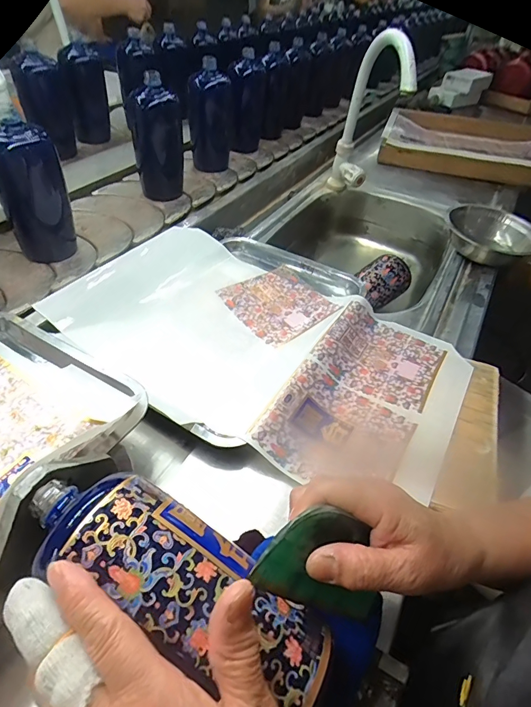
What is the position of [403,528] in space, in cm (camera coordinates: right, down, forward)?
(8.0, 10.2, 23.6)

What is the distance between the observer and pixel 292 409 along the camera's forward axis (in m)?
0.436

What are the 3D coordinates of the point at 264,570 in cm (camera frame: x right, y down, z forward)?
(0.0, 12.1, 22.5)

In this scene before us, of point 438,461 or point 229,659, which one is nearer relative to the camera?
point 229,659

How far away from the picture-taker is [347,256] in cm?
94.8

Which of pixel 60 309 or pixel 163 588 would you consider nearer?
pixel 163 588

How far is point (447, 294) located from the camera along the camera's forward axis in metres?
0.629

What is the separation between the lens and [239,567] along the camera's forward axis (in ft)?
0.752

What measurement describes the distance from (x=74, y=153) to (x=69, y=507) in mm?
875

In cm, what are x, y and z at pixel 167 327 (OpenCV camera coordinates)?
(-12.9, -3.4, 53.4)

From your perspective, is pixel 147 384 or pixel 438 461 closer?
pixel 438 461

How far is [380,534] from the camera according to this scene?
24.1 centimetres

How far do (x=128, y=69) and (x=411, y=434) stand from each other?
1004mm

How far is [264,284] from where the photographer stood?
619 mm

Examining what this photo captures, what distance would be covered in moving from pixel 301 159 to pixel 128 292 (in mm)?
609

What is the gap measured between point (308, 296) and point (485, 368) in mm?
255

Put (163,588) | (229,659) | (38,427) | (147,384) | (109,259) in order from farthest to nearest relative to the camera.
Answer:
(109,259), (147,384), (38,427), (163,588), (229,659)

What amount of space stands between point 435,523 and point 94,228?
0.650 m

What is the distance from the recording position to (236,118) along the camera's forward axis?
877mm

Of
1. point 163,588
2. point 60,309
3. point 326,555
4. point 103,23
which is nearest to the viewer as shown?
point 163,588

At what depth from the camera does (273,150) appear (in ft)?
3.213

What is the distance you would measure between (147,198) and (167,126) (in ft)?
0.421

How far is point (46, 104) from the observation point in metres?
0.801
